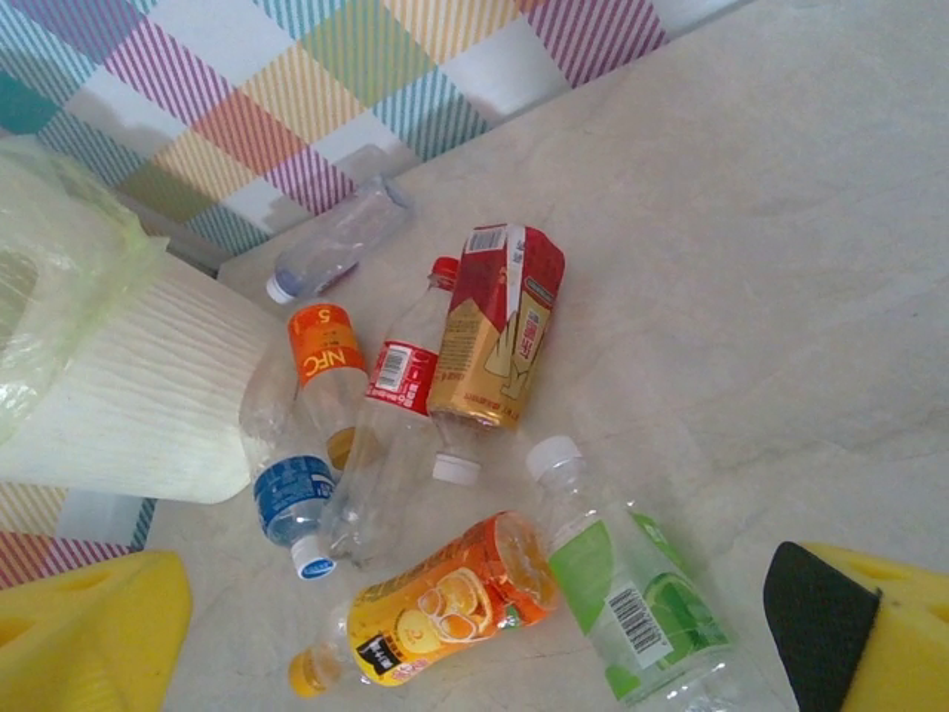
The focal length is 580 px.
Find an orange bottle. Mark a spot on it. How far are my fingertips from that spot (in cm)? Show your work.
Where the fingertips would meet: pixel (476, 577), depth ≈ 9.3 cm
Orange bottle: pixel (485, 585), depth ≈ 31.7 cm
Ahead = object depth - fingertip depth = 31.7 - 9.3 = 22.4 cm
Right of the fingertips ≈ 0.8 cm
Down from the fingertips ≈ 8.9 cm
Straight-line distance = √(ahead² + right² + down²) = √(22.4² + 0.8² + 8.9²) = 24.1 cm
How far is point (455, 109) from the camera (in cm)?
55.1
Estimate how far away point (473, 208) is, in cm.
53.3
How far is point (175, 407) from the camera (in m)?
0.49
